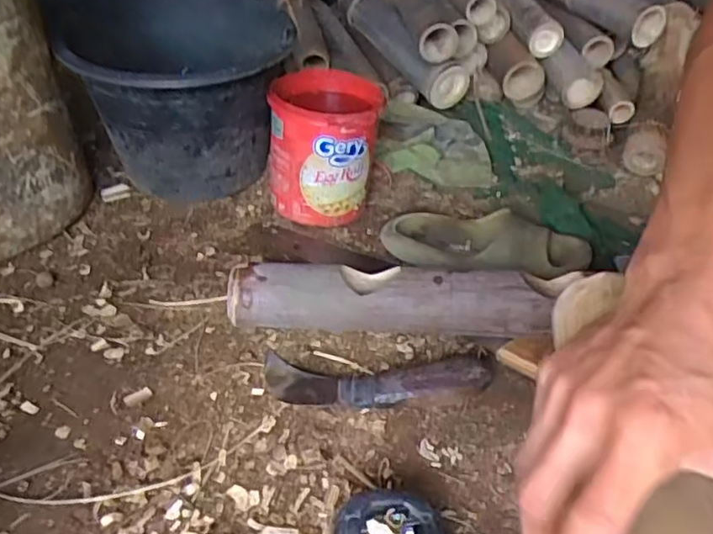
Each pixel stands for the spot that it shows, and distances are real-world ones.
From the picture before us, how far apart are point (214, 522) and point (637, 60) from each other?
103.9 centimetres

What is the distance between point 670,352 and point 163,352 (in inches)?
19.59

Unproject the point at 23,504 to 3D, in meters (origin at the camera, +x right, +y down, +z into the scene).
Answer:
(-0.266, 0.190, 0.508)

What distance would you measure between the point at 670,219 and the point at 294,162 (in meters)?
0.516

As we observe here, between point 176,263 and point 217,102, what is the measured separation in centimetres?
19.3

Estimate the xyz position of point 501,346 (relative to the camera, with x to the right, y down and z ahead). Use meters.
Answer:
(0.149, 0.081, 0.653)

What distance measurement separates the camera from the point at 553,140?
1031 mm

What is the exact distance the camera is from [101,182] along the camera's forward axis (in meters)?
0.850

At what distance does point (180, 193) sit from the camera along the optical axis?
82.1 cm

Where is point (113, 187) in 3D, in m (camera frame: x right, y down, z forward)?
(-0.321, -0.105, 0.839)

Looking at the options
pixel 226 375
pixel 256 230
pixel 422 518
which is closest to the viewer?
pixel 422 518

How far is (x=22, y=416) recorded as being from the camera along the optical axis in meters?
0.569

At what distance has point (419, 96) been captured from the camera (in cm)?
101.3

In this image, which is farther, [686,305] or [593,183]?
[593,183]

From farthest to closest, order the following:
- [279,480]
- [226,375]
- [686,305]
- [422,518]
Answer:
1. [226,375]
2. [279,480]
3. [422,518]
4. [686,305]

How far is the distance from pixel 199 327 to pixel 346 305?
162 millimetres

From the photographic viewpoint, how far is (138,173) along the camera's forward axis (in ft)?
2.675

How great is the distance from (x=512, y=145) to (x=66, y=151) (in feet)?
2.151

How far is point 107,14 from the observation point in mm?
800

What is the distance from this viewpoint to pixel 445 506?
0.534 metres

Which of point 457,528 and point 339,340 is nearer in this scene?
point 457,528

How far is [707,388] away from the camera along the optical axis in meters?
0.260

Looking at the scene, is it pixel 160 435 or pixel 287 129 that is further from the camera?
pixel 287 129
